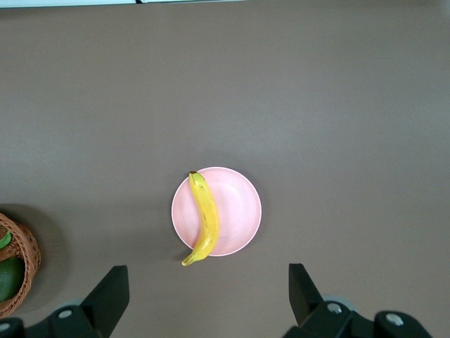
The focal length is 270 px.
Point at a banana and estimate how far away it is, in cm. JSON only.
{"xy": [209, 228], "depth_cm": 57.9}
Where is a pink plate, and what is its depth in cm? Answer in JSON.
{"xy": [236, 197], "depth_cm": 61.3}
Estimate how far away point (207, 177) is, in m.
0.609
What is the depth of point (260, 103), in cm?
61.4
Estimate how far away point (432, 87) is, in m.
0.621
